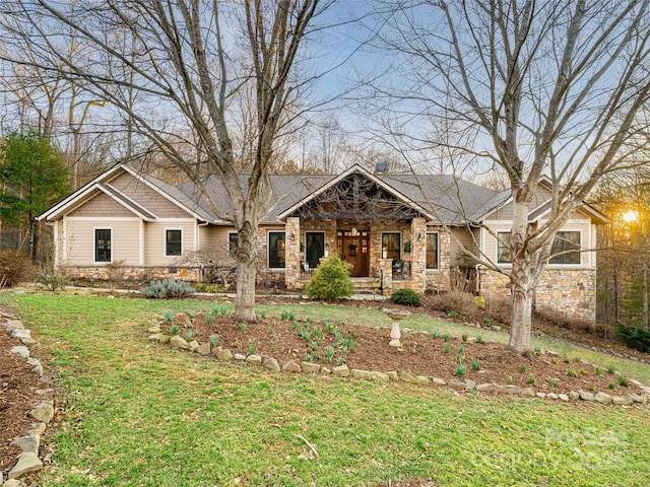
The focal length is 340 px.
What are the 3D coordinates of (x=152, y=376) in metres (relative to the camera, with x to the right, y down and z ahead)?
(-2.07, 1.61, 4.10)

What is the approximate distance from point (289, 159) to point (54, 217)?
10828 mm

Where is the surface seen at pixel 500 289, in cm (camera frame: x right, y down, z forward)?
(737, 194, 1434)

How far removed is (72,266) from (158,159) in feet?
27.3

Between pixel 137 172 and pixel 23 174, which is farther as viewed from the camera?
pixel 23 174

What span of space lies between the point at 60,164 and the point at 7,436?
64.7 ft

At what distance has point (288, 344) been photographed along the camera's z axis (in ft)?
18.4

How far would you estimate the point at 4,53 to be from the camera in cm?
579

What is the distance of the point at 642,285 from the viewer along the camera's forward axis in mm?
14602

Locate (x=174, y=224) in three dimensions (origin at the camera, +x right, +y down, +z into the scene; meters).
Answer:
(-6.61, -0.82, 14.93)

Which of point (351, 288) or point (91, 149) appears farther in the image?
point (351, 288)

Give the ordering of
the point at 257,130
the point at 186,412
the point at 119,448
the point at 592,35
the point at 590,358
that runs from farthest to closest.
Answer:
the point at 590,358, the point at 257,130, the point at 592,35, the point at 186,412, the point at 119,448

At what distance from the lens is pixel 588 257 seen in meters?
14.4

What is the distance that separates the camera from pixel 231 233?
1627 centimetres

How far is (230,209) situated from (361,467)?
1505 centimetres

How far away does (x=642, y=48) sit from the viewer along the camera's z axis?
4.25m

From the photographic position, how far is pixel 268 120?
5793mm

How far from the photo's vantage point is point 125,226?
1445 centimetres

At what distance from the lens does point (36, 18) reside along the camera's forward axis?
4844 millimetres

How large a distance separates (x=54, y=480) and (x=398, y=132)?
5.82m

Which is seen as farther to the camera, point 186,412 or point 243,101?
point 243,101

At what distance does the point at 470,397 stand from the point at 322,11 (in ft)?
18.0

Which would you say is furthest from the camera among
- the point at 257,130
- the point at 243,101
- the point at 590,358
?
the point at 243,101
